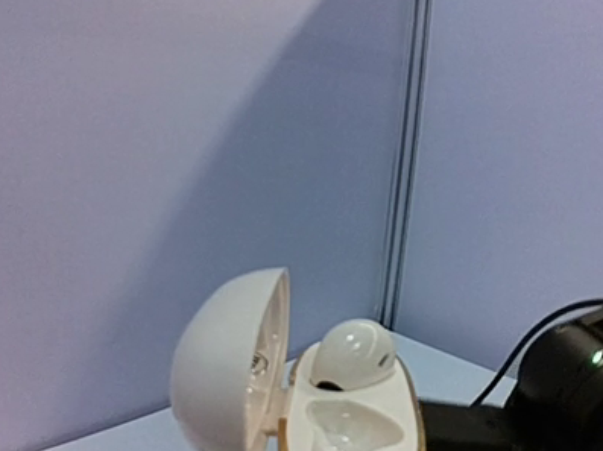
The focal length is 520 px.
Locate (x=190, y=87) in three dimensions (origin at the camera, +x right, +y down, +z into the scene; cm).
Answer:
(-13.6, -16.7, 60.5)

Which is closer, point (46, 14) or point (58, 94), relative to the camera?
point (46, 14)

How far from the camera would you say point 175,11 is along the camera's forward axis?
0.563 metres

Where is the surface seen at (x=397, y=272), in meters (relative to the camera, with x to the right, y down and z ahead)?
(0.190, 0.094, 1.015)

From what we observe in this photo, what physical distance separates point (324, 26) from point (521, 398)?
24.91 inches

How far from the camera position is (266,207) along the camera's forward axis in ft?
2.436

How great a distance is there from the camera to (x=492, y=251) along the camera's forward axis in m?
0.873

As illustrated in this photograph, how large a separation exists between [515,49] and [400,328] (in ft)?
1.942

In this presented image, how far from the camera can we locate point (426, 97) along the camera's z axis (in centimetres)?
93.0

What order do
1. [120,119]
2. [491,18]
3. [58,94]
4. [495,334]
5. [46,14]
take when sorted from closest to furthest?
[46,14] → [58,94] → [120,119] → [491,18] → [495,334]

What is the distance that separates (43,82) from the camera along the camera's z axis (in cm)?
47.3

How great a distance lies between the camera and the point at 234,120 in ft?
2.190

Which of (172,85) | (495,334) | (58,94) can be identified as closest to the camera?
(58,94)

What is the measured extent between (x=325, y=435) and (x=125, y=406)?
2.101 feet

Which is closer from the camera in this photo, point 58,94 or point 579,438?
point 579,438

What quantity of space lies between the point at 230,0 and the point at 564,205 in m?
0.601

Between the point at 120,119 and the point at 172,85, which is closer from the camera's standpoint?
the point at 120,119

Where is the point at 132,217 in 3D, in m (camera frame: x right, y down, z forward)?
(-0.199, -0.009, 0.589)

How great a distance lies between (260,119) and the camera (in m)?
0.698

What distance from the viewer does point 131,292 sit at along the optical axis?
0.608 metres

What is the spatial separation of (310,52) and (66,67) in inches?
14.63

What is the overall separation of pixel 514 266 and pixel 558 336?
0.639m

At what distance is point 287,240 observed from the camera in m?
0.790
